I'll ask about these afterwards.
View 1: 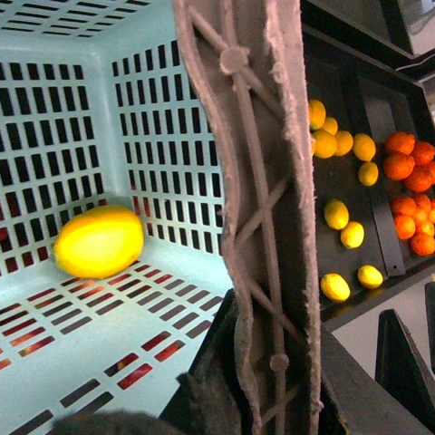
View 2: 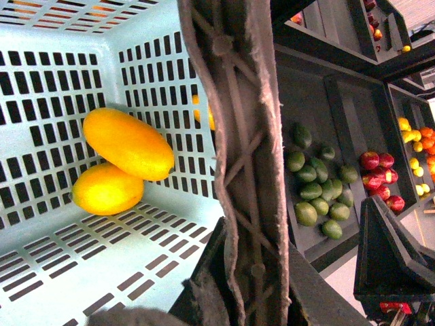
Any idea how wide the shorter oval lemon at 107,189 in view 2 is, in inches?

about 2.7 inches

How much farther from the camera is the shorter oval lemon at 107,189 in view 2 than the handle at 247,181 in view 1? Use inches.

8.6 inches

